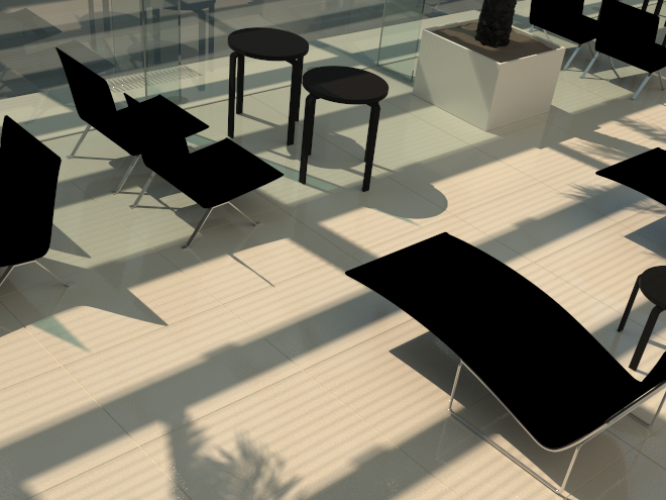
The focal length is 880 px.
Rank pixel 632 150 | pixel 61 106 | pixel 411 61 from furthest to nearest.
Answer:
pixel 411 61 → pixel 632 150 → pixel 61 106

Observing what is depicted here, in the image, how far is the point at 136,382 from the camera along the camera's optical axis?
16.5 ft

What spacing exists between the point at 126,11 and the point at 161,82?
59cm

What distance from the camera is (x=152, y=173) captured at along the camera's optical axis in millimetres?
6729

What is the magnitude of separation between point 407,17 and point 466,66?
3.43ft

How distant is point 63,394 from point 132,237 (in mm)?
1722

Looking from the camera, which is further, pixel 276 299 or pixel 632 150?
pixel 632 150

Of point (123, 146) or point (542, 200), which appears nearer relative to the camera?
point (123, 146)

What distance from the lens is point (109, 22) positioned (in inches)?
293

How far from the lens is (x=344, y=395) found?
201 inches

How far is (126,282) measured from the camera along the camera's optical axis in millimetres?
5875

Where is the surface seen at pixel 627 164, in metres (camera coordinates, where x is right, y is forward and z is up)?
(2.37, 7.26, 0.68)

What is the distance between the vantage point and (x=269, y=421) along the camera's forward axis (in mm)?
4851

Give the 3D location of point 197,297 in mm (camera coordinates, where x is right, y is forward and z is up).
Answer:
(-891, 5811, -316)

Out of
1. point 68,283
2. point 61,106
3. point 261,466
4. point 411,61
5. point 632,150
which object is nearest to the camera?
point 261,466

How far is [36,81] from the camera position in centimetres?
723

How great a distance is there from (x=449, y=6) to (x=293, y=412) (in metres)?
6.50

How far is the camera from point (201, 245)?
6361mm

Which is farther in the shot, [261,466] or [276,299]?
[276,299]

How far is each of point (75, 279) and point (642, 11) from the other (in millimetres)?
6592

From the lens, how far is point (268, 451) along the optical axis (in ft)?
15.3

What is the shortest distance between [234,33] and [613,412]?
16.3ft

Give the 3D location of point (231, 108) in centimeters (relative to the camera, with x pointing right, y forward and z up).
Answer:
(-86, 778, 118)
